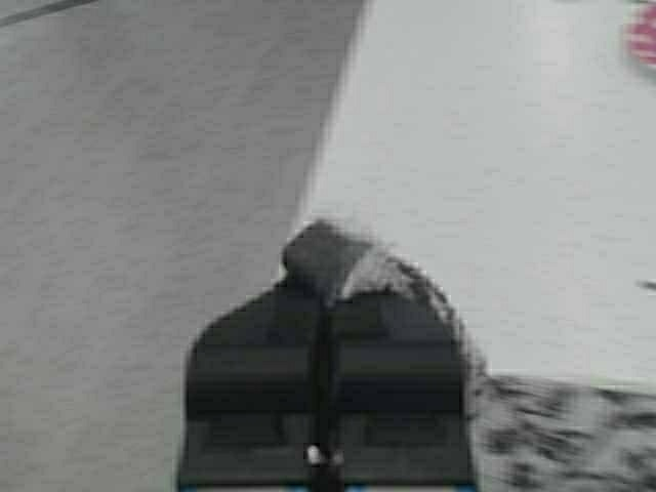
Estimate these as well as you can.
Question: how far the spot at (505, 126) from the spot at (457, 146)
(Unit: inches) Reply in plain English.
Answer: In the real scene, the spot at (505, 126) and the spot at (457, 146) are separated by 1.8 in, point to point.

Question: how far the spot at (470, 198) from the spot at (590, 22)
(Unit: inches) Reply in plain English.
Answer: In the real scene, the spot at (470, 198) and the spot at (590, 22) are separated by 11.5 in, point to point.

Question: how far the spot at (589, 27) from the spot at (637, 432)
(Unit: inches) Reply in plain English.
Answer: In the real scene, the spot at (589, 27) and the spot at (637, 432) are separated by 18.0 in, point to point.

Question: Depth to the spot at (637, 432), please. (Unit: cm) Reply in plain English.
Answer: Along the camera's viewing axis, the spot at (637, 432) is 33.0 cm out.

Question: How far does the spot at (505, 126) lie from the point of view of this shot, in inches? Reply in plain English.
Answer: The camera is separated from the spot at (505, 126) by 22.1 in.

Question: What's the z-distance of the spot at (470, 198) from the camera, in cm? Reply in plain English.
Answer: The range from the camera to the spot at (470, 198) is 50.1 cm.

